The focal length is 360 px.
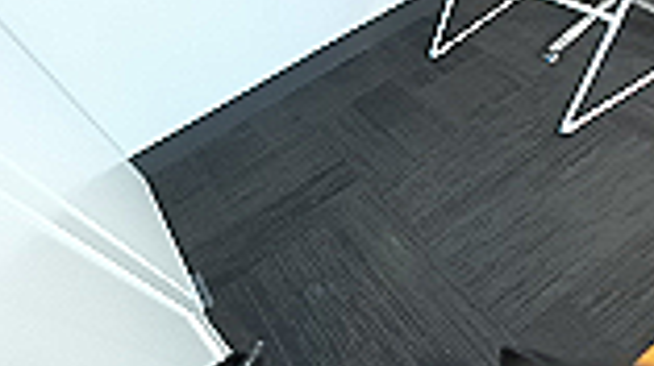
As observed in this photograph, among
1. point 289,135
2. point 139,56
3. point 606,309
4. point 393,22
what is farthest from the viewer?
point 393,22

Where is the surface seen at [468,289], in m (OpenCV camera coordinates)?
(0.317, 0.238, 0.814)

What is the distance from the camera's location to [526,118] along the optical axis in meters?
1.069

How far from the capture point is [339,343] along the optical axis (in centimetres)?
79.5

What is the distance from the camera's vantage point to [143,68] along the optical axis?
1012 millimetres

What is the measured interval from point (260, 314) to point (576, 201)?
2.671ft

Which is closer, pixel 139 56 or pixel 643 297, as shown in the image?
pixel 643 297

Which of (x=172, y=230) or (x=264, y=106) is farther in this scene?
(x=264, y=106)

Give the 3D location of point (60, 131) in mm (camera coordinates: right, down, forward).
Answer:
(-545, -107, 735)

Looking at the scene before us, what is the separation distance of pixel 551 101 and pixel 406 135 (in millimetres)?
443

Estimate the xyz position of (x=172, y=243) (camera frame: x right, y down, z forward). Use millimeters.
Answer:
(-427, 168, 1000)

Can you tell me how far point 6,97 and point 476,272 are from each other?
3.184 feet

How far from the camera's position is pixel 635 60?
113.4 cm

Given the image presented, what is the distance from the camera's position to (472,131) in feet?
3.537

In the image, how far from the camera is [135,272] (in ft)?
2.109

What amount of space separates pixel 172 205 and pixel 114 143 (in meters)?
0.256

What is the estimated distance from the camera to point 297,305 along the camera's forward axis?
85.9cm

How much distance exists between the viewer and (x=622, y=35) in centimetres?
121.2

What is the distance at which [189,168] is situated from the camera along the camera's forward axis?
117.3cm

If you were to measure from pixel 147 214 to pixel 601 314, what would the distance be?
1078mm

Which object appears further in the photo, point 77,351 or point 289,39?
point 289,39

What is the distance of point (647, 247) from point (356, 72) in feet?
3.143

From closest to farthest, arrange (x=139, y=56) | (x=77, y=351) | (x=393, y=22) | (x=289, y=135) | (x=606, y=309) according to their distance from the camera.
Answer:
(x=77, y=351)
(x=606, y=309)
(x=139, y=56)
(x=289, y=135)
(x=393, y=22)
